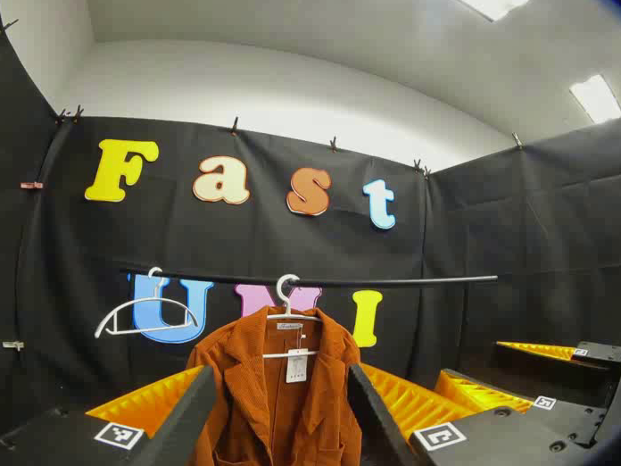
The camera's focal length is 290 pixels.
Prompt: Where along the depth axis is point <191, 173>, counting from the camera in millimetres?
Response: 1061 millimetres

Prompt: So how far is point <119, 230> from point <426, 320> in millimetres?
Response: 1429 millimetres

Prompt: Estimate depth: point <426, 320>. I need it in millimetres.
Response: 1269 millimetres

